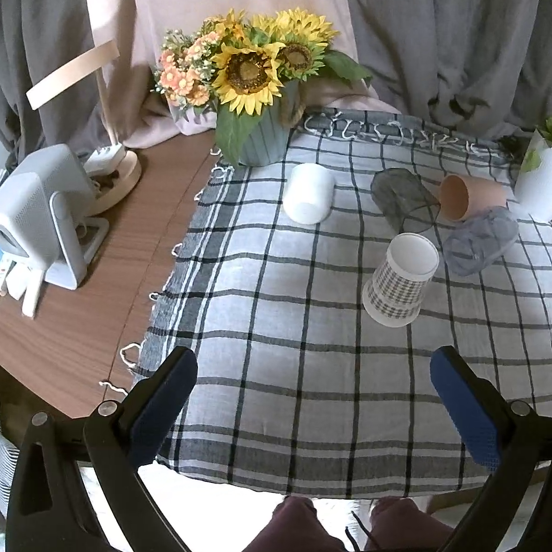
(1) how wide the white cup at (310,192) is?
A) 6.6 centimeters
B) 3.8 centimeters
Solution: A)
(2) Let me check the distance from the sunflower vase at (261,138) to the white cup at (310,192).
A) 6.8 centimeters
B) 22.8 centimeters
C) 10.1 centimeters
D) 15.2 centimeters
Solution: D)
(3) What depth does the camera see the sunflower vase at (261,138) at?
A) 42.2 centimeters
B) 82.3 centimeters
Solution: A)
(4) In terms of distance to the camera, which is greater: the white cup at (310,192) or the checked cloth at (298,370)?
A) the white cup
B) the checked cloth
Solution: A)
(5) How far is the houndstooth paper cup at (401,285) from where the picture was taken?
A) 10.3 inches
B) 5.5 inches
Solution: A)
